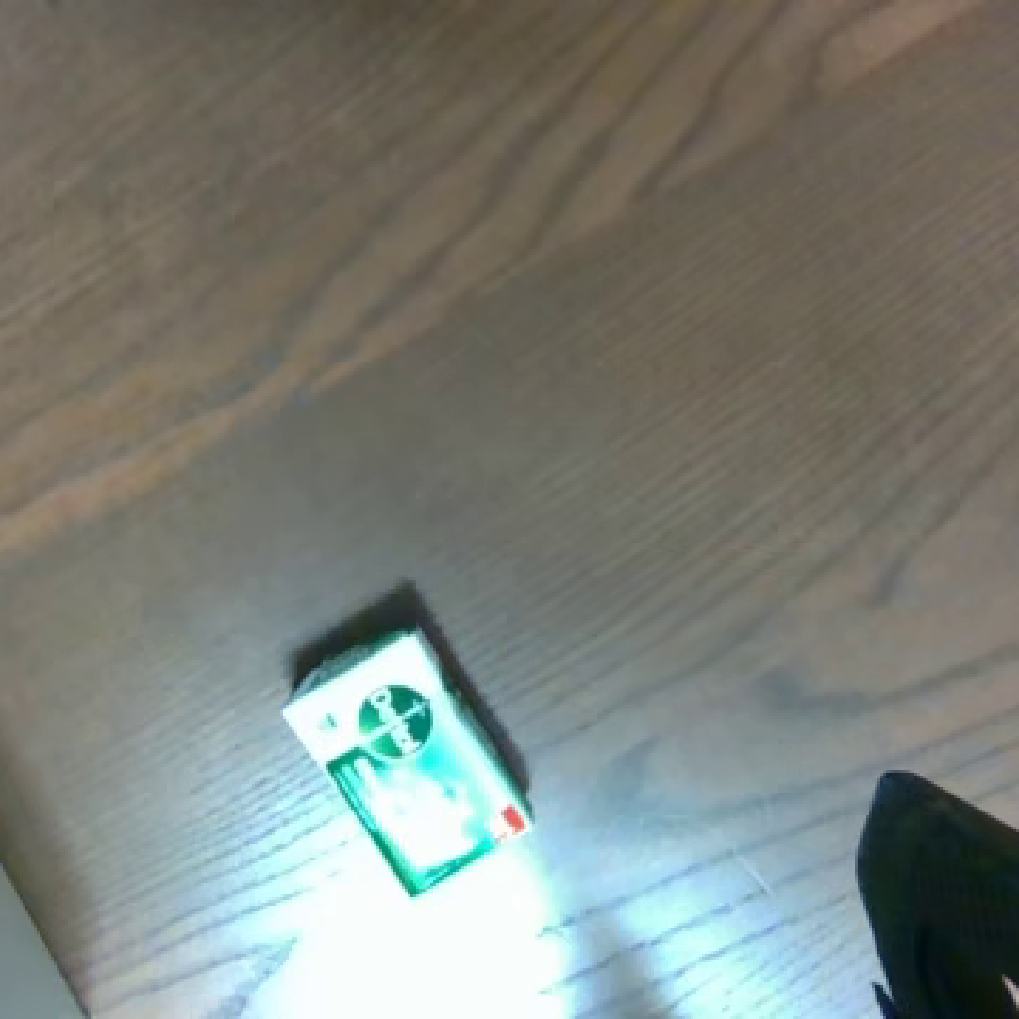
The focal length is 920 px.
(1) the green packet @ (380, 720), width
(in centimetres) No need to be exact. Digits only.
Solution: 5
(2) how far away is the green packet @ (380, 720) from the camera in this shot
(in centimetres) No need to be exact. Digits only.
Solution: 33
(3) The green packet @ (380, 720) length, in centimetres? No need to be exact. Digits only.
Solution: 9
